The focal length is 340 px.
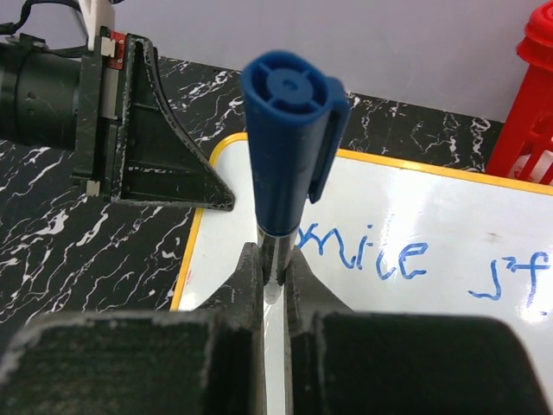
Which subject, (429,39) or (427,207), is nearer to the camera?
(427,207)

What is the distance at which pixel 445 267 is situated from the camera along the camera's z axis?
21.4 centimetres

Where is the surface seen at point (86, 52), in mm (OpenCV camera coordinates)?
(-106, -87, 184)

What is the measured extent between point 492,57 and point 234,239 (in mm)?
458

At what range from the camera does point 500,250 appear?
0.684 feet

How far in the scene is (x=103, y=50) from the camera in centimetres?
18.1

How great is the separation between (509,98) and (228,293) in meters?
0.570

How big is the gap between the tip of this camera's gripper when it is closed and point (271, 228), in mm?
71

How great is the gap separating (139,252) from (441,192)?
0.327 metres

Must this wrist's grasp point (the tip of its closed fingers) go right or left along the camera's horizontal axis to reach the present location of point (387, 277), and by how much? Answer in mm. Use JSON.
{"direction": "right", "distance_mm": 72}

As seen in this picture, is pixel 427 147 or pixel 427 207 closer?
pixel 427 207

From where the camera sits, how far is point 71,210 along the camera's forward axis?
43.8cm

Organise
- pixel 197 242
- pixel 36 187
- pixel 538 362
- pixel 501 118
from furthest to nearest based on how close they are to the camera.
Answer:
pixel 501 118, pixel 36 187, pixel 197 242, pixel 538 362

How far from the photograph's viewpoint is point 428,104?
55.2 cm

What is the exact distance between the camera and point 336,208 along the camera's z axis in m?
0.235

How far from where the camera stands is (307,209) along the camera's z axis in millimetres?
240

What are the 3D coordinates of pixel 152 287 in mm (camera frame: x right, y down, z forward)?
(-139, 83, 367)

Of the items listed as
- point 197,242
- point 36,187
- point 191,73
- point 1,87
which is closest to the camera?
point 1,87

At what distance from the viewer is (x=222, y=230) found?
0.829 ft

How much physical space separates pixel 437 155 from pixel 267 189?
1.587 feet

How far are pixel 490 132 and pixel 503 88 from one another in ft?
0.209

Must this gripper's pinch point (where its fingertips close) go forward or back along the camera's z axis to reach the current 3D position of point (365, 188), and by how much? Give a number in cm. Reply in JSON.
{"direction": "forward", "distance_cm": 8.4}

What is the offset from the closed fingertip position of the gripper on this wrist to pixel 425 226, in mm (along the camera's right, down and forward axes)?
(97, -9, 71)

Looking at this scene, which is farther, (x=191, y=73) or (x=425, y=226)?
(x=191, y=73)

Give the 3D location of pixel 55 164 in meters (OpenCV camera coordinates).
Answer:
(-0.331, -0.069, 0.494)

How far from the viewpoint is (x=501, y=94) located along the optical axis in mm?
497

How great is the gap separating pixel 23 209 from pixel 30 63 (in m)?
0.331
